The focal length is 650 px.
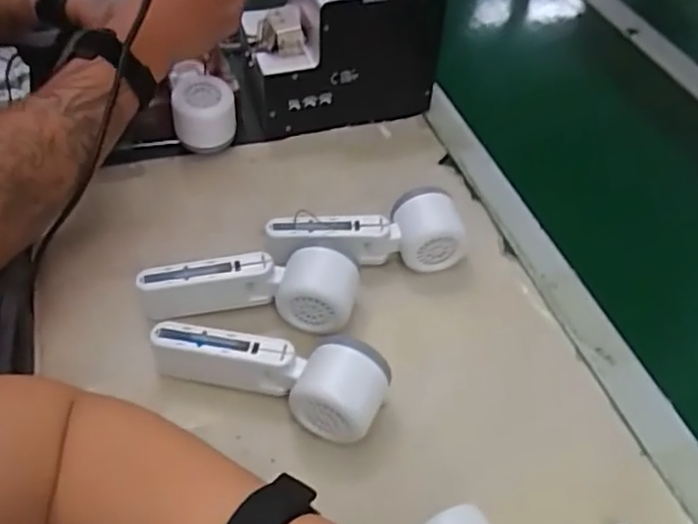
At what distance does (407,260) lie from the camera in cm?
55.3

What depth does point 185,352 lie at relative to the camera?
0.456 meters

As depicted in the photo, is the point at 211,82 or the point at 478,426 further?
the point at 211,82

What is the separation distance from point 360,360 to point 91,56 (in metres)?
0.312

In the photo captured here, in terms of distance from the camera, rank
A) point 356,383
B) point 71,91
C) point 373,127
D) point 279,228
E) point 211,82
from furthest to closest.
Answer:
point 373,127 > point 211,82 > point 279,228 > point 71,91 > point 356,383

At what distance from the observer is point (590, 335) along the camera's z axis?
0.523m

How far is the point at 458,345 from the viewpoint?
0.515 m

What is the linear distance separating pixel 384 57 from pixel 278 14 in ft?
0.370

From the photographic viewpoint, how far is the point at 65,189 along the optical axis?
47.6 centimetres

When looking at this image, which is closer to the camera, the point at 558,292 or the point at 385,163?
the point at 558,292

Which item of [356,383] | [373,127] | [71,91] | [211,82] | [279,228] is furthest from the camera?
[373,127]

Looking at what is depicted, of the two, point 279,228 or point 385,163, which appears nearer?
point 279,228

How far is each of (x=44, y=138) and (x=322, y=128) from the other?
28.6cm

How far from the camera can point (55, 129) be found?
1.561 feet

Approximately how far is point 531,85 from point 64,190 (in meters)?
1.528

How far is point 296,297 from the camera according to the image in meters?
0.485

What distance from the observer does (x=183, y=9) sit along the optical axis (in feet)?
1.743

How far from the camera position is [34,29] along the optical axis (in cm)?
66.2

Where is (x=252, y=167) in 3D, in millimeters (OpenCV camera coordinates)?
(-95, -93, 641)

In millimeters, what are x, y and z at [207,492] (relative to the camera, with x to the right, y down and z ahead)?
(-68, 111, 310)

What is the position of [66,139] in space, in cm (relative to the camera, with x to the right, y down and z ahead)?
(-20.8, -9.1, 47.8)

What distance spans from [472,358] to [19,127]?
373 mm

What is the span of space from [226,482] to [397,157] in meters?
0.420
